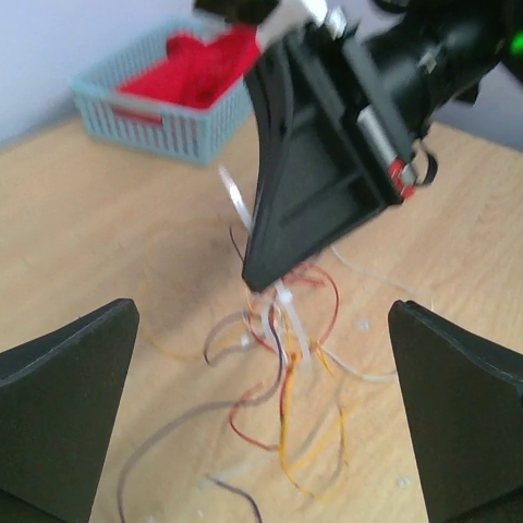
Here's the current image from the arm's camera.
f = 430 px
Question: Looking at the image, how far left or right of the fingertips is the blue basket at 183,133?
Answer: left: 9.2 cm

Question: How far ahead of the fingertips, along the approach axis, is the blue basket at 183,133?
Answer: 39.7 cm

